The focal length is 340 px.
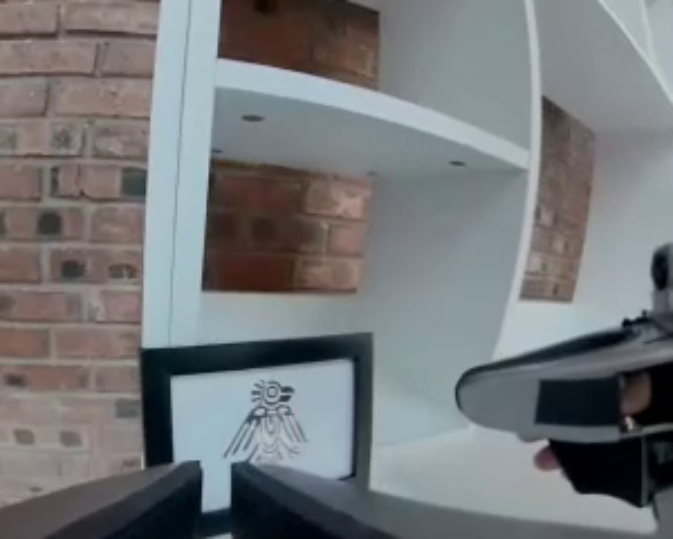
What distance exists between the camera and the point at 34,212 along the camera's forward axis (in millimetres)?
329

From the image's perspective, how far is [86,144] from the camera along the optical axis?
354mm

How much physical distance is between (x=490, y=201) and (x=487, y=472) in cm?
23.3

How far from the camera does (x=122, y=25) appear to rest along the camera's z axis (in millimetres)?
350

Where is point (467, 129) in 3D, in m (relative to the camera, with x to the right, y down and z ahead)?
(0.096, -0.097, 0.243)

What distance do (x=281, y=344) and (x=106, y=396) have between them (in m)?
0.414

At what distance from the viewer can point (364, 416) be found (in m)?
0.226

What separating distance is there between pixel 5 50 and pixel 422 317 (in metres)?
0.635

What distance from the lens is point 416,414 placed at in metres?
0.326

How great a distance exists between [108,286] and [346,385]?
37.0 centimetres

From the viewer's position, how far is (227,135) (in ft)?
0.849

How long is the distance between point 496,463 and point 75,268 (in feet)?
1.775

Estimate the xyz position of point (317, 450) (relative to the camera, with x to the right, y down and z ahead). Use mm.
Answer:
(-7, 114, 203)

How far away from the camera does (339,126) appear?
0.748 feet

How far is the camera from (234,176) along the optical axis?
0.469 metres

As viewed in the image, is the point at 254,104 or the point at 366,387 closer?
the point at 254,104

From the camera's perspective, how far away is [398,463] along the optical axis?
26.5 centimetres

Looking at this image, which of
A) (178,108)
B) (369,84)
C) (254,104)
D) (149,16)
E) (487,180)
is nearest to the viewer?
(178,108)

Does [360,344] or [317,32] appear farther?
[317,32]

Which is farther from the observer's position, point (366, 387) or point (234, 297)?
point (234, 297)

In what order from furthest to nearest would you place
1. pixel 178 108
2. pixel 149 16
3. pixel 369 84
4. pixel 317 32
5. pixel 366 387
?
pixel 369 84
pixel 317 32
pixel 149 16
pixel 366 387
pixel 178 108

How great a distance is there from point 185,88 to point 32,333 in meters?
0.445

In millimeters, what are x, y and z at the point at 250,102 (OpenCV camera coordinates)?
(-44, -96, 180)
